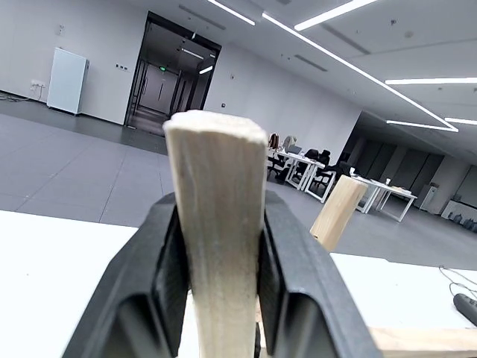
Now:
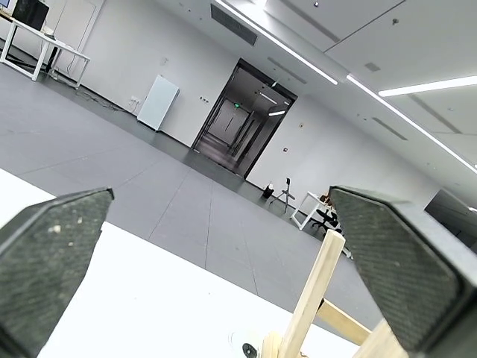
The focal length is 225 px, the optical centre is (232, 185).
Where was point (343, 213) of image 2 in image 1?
on the gripper
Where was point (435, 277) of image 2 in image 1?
on the gripper
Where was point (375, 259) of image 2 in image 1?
on the gripper
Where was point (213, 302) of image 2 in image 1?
hidden
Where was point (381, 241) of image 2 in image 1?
on the gripper
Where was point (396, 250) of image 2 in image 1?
on the gripper
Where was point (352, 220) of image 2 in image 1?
on the gripper
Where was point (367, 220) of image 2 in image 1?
on the gripper
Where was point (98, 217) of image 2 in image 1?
on the gripper
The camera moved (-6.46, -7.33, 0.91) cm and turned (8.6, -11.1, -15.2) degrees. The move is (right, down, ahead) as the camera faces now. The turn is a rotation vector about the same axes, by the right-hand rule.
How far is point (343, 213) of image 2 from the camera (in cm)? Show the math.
In image 1: it moves with the camera, so can't triangulate
Estimated depth ≈ 8.5 cm
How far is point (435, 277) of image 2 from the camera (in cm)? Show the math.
In image 1: it moves with the camera, so can't triangulate
Estimated depth ≈ 5.1 cm
